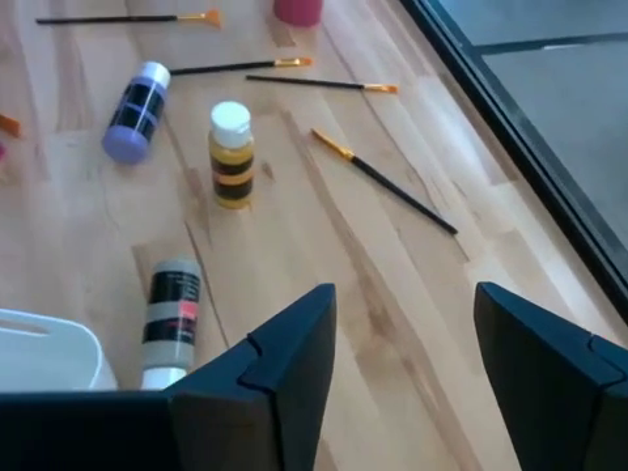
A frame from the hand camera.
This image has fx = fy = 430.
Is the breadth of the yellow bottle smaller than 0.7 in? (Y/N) N
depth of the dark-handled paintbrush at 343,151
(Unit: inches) 17.0 in
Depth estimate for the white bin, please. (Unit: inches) 10.4 in
